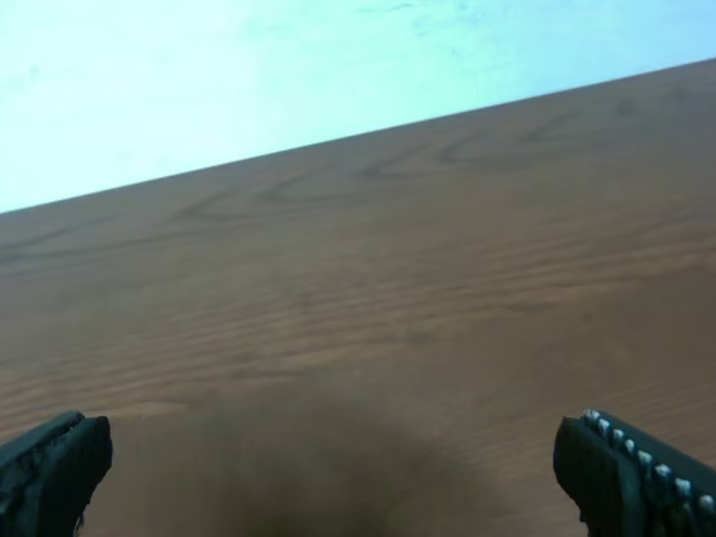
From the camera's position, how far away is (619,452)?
0.083 metres

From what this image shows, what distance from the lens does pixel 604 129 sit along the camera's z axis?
0.574 metres

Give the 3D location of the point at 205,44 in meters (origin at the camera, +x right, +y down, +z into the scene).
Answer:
(-0.162, -0.238, 0.504)

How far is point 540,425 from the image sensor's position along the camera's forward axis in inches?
11.51

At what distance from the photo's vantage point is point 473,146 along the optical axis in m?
0.566

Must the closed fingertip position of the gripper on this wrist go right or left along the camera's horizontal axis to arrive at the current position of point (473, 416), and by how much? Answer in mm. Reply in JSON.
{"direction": "right", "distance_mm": 76}

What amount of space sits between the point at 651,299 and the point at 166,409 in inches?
13.96

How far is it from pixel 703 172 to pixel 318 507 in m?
0.480

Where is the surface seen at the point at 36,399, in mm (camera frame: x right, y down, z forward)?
(-231, 94, 335)

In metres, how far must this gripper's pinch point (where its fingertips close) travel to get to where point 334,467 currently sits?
0.203

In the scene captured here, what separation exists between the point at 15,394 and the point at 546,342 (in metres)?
0.382

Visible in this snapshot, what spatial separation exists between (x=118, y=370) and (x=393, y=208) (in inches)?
11.22

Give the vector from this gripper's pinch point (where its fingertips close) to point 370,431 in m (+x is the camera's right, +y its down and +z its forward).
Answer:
(0.013, 0.066, 0.202)

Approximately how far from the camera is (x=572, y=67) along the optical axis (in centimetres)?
65.2

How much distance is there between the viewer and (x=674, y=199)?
456 mm

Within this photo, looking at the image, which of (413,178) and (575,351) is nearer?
(575,351)

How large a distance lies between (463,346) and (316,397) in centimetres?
10.7

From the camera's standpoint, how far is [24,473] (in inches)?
2.83

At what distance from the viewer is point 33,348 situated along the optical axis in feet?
1.223

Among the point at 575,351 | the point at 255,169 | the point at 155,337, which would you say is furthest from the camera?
the point at 255,169

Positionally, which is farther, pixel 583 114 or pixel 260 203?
pixel 583 114

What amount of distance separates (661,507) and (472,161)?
0.496 meters

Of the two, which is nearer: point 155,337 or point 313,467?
point 313,467

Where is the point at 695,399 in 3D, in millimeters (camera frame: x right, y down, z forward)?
(203, 79, 298)

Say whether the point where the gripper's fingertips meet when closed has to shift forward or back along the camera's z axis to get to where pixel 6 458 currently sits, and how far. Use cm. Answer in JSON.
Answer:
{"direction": "back", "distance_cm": 2.5}

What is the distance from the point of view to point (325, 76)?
562 mm

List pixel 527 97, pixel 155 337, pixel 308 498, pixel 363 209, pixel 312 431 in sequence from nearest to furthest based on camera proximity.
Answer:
1. pixel 308 498
2. pixel 312 431
3. pixel 155 337
4. pixel 363 209
5. pixel 527 97
